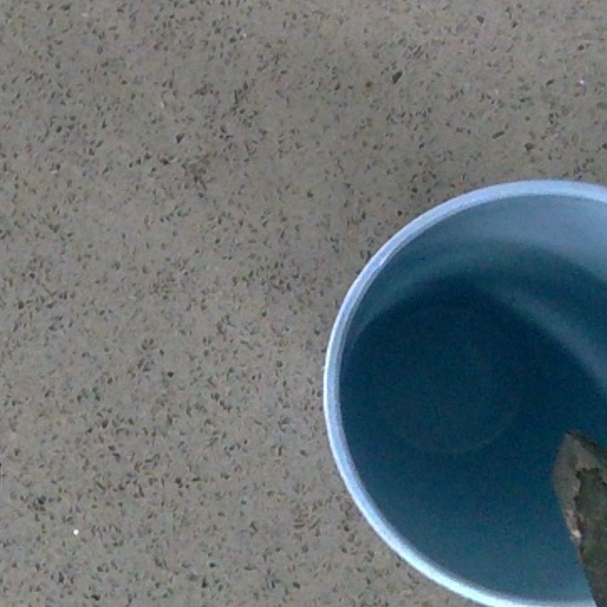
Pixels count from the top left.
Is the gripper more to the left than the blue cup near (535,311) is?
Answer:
Yes
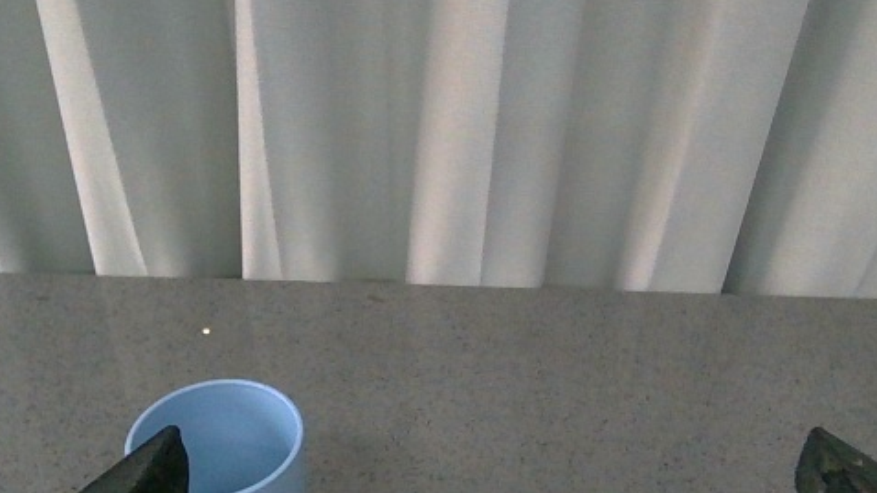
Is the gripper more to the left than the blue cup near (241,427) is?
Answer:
No
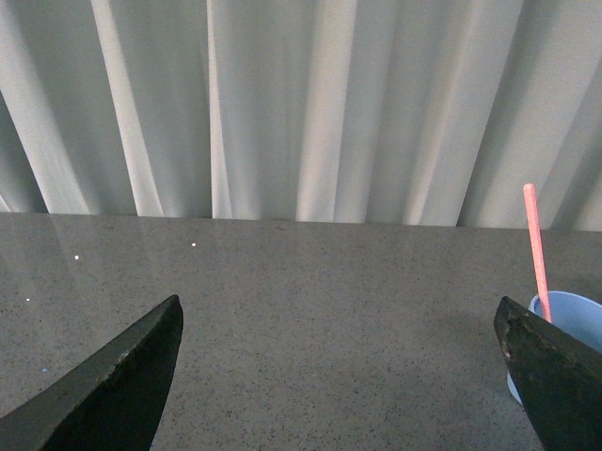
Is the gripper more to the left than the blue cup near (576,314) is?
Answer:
Yes
